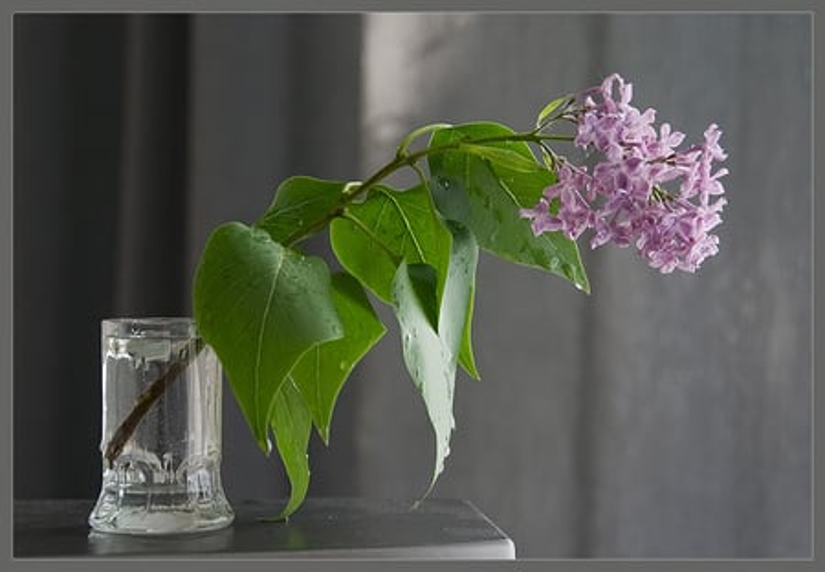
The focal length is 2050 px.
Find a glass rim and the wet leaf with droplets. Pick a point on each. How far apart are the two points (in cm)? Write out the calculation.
Glass rim: pixel (149, 327), depth ≈ 90.1 cm
Wet leaf with droplets: pixel (437, 334), depth ≈ 86.0 cm
Offset across the image ≈ 12.6 cm
Depth offset = 90.1 - 86.0 = 4.1 cm
Straight-line distance = √(offset across the image² + depth offset²) = √(12.6² + 4.1²) = 13.3 cm
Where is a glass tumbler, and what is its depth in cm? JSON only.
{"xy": [160, 429], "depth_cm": 89.9}
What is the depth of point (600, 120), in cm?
84.3
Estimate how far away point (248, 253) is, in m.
0.852
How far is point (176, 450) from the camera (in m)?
0.901
